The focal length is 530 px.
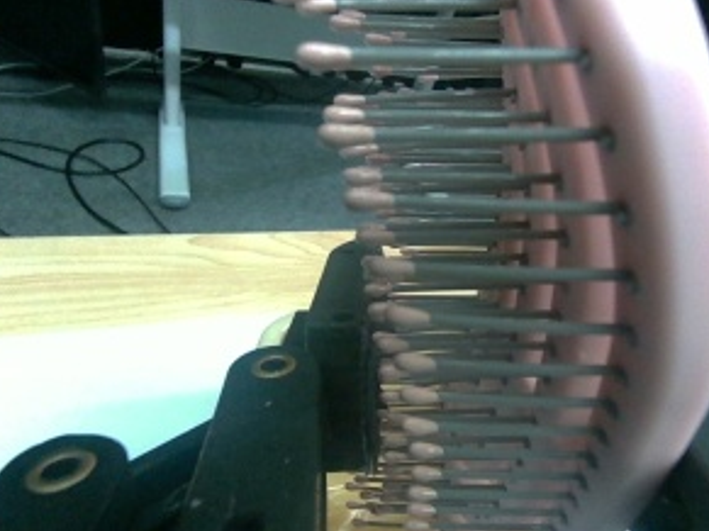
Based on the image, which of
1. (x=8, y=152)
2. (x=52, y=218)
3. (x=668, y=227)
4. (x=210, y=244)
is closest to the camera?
(x=668, y=227)

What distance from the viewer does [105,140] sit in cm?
147.4

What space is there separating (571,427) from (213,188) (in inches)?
56.19

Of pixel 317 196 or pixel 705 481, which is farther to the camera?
pixel 317 196

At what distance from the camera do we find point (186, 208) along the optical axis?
4.406 ft

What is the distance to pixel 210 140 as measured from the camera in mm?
1594

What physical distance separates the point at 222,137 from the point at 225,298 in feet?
4.563

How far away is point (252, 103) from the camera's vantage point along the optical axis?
1.816m

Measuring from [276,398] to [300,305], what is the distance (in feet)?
0.836

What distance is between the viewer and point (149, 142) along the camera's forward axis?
151.4cm

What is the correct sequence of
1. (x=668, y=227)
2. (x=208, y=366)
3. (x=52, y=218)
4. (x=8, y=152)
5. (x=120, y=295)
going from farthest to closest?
(x=8, y=152) > (x=52, y=218) > (x=120, y=295) > (x=208, y=366) > (x=668, y=227)

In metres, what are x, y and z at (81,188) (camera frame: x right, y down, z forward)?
(-0.644, -0.183, 1.315)

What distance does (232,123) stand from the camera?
1692 mm

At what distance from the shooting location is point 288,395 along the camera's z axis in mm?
70

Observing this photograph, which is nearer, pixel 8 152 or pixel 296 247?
pixel 296 247

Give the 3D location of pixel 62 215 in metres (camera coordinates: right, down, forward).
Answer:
(-0.647, -0.112, 1.235)

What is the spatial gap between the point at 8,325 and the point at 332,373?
0.267 m

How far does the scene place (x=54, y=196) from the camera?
1.278 meters

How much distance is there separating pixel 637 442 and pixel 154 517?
58 millimetres

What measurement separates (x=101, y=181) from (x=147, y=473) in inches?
56.38

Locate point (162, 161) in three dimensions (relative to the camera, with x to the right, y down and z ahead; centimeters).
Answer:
(-48.9, -26.6, 140.2)

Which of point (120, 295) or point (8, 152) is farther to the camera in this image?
point (8, 152)

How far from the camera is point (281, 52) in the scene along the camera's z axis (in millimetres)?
1546
